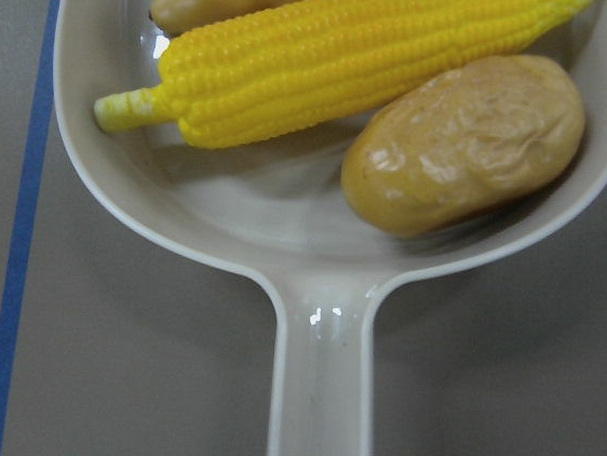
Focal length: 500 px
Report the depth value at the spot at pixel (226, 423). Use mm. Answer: Estimated at 222 mm.
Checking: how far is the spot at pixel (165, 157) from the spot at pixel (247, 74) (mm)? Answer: They're about 68 mm apart.
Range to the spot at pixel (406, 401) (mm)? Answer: The depth is 216 mm.
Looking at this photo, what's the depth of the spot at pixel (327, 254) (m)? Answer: About 0.220 m.
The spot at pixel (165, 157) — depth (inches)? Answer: Close to 9.1 in.
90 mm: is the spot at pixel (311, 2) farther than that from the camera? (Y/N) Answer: Y
